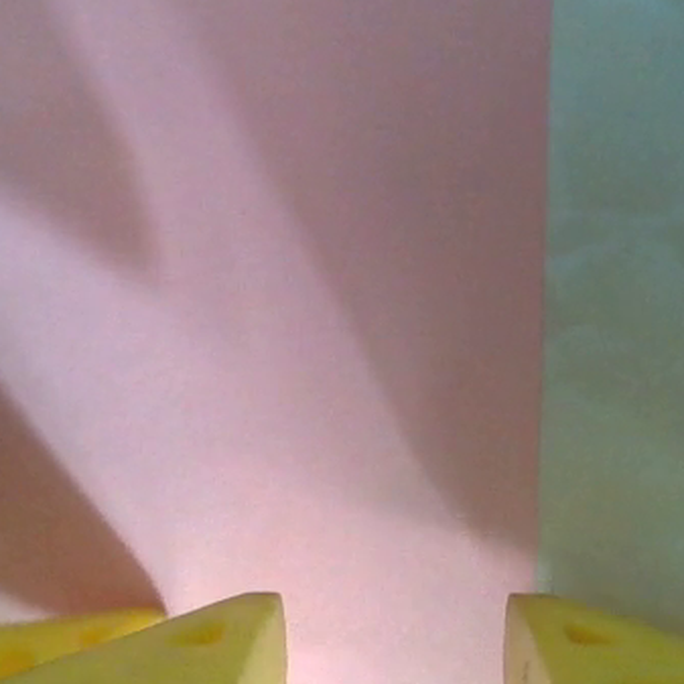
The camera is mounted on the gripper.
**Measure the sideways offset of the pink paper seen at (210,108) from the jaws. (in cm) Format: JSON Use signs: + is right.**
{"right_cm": -2.4}

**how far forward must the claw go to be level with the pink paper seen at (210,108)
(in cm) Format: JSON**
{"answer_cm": 3.8}

